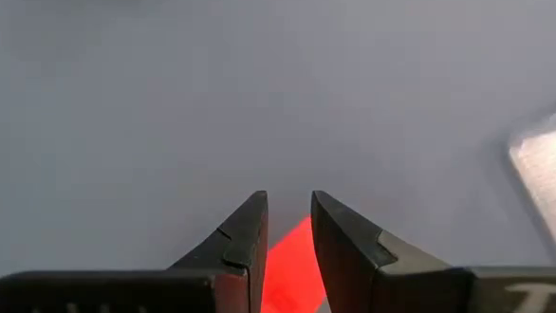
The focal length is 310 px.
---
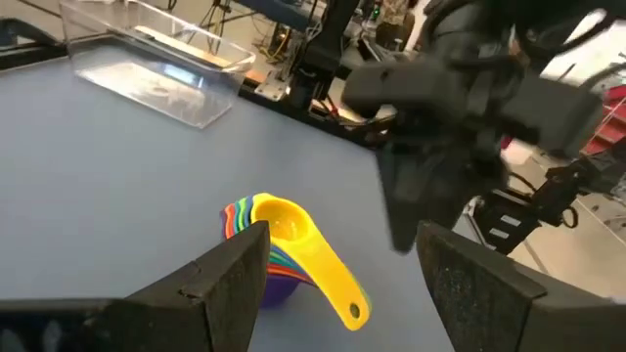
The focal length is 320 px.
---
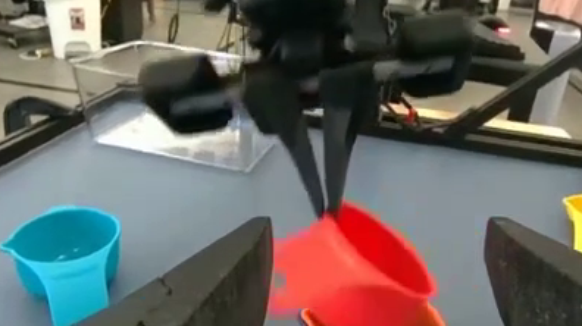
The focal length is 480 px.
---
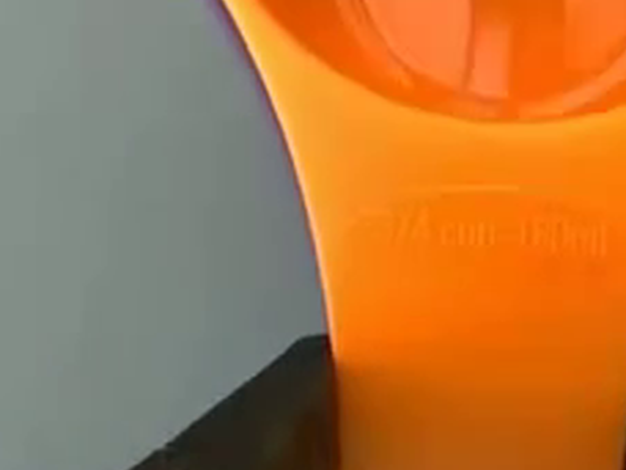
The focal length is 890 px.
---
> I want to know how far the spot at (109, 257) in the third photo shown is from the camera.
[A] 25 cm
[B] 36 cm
B
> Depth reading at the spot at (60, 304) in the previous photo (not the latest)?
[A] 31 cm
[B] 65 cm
A
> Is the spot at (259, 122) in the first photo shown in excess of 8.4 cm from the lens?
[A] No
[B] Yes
B
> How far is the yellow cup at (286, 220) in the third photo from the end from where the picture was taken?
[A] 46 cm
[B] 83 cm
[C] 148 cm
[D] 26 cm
D
